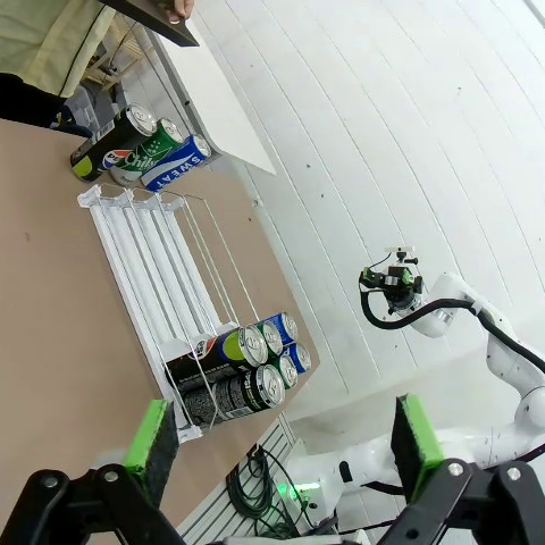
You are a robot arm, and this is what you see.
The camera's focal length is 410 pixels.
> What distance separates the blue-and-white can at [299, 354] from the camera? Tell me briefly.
About 0.641 m from the camera.
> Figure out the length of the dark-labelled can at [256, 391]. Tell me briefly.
Somewhere around 0.131 m.
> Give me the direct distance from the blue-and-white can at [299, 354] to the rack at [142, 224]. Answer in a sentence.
The distance is about 0.333 m.
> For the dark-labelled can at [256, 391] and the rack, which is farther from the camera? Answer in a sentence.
It would be the rack.
